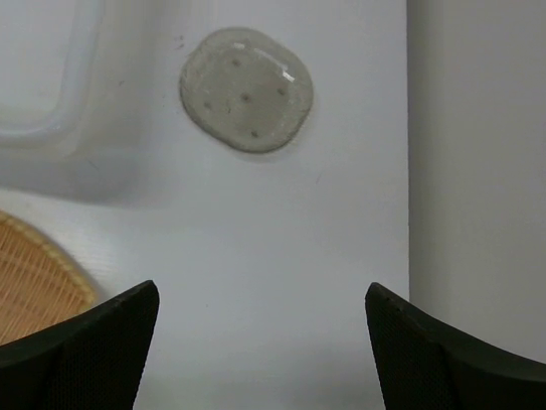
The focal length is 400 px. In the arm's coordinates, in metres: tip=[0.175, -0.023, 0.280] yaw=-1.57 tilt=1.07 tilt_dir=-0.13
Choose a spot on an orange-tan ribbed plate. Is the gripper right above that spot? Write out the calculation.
Orange-tan ribbed plate: at (13, 286)
Where the gripper would land: (212, 304)
Offset right in the picture ≈ -0.188 m
Offset up in the picture ≈ 0.015 m
Picture right, in the arm's axes = (cos(yaw), sin(yaw)) = (cos(-1.57), sin(-1.57)) = (0.001, -1.000)
Picture up, in the arm's axes = (-sin(yaw), cos(yaw)) = (1.000, 0.001)
Move = offset right · picture right + offset up · picture up = -0.188 · (0.001, -1.000) + 0.015 · (1.000, 0.001) = (0.015, 0.188) m
Goal = tip + move = (0.175, -0.023) + (0.015, 0.188) = (0.190, 0.165) m
Length of the move = √(0.015² + 0.188²) = 0.189 m
Lined up (within 0.02 m)? 0.189 ≥ 0.02, so no
